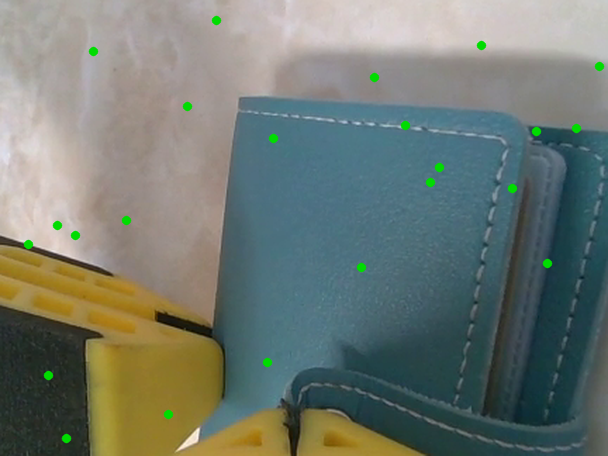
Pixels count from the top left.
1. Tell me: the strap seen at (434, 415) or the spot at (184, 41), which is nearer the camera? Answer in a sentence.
The strap seen at (434, 415) is closer.
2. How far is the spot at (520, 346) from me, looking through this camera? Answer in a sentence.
It's about 8.7 cm away.
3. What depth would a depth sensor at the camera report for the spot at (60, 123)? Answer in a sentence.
I'd say 22.8 cm.
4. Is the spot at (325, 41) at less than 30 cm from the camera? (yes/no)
yes
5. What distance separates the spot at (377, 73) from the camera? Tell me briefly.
Maybe 11.6 cm.
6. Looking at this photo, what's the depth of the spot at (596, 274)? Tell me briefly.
About 8.3 cm from the camera.
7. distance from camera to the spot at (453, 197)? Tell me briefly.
8.4 cm, roughly.
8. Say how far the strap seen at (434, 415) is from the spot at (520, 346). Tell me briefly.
roughly 1.7 cm
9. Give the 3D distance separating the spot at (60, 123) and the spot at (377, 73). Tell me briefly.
~16.2 cm
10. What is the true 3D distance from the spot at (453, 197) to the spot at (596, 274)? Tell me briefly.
Around 2.4 cm, point to point.
